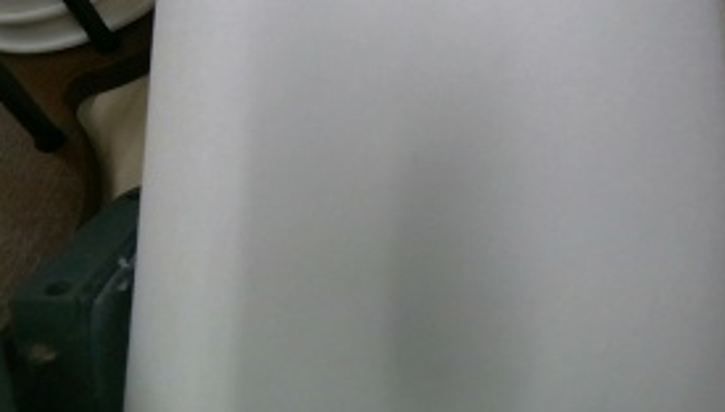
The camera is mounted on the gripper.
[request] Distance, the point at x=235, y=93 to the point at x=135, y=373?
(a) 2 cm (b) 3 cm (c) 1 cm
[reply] b
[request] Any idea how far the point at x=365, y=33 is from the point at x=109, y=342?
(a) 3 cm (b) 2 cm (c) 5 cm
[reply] c
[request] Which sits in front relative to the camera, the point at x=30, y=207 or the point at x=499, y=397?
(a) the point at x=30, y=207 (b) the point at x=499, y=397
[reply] b
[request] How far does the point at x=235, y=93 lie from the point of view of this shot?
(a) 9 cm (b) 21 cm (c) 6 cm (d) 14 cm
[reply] c
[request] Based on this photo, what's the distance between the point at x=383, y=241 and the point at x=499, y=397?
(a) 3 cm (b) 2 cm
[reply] b
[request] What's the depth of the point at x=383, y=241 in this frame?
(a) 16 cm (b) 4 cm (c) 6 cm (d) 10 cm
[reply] c
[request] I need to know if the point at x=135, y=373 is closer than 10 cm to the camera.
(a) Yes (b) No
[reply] a
